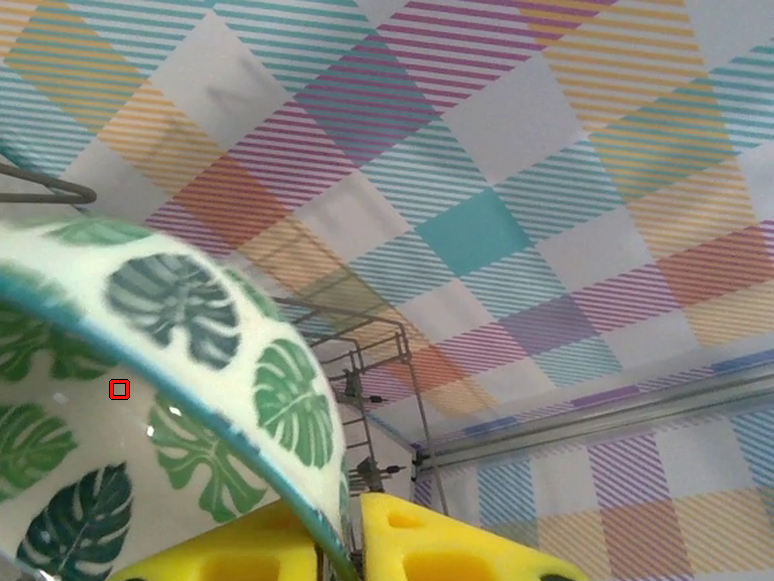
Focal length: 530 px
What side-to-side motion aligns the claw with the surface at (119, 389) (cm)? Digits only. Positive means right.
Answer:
-6.5
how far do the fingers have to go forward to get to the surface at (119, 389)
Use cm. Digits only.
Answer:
6.2
